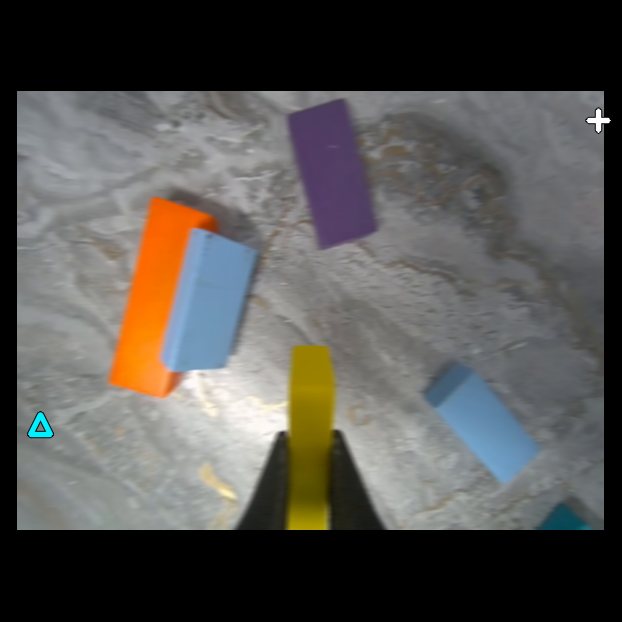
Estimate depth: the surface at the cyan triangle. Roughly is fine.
0.14 m
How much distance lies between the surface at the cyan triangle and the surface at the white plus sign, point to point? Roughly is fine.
0.35 m
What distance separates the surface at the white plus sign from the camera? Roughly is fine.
0.14 m
